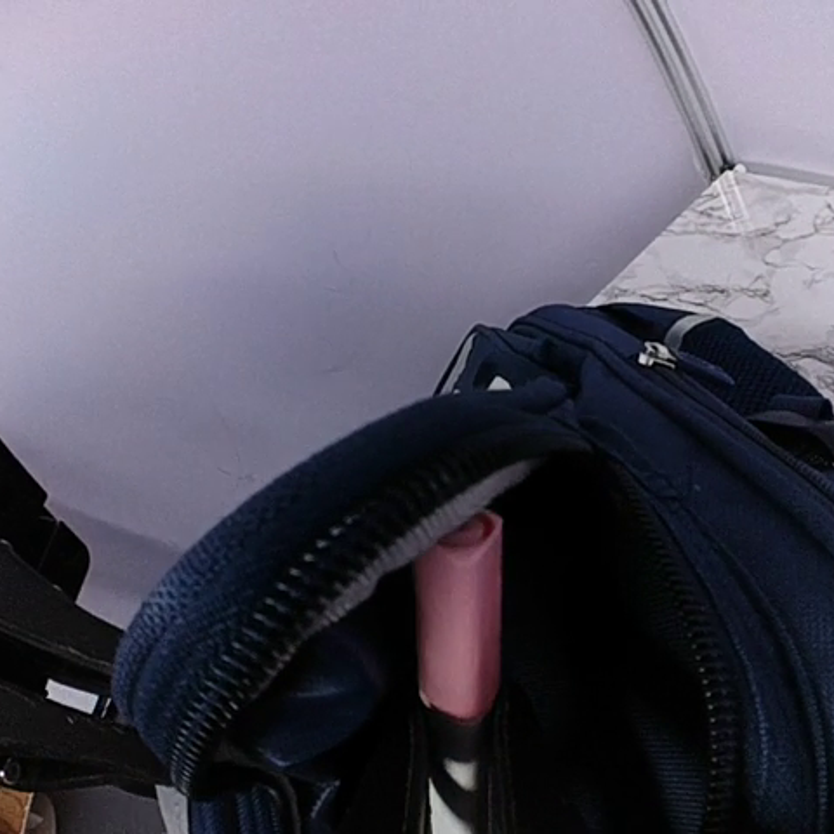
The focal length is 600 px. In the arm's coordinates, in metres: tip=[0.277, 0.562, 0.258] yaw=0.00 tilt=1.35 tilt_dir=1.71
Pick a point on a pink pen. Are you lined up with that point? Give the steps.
Pink pen: at (461, 615)
Going straight down, the gripper lands at: (452, 716)
Offset right in the picture: about 0.017 m
Offset up in the picture: about 0.002 m
Picture right, in the arm's axes = (cos(yaw), sin(yaw)) = (cos(0.00), sin(0.00)) = (1.000, 0.000)
Picture up, in the arm's axes = (-sin(yaw), cos(yaw)) = (0.000, 1.000)
Move = offset right * picture right + offset up * picture up = 0.017 * (1.000, 0.000) + 0.002 * (0.000, 1.000) = (0.017, 0.002) m
New position = tip + move = (0.277, 0.562) + (0.017, 0.002) = (0.294, 0.564) m
Length of the move = sqrt(0.017^2 + 0.002^2) = 0.017 m
Lined up (within 0.02 m)? 0.017 < 0.02, so yes
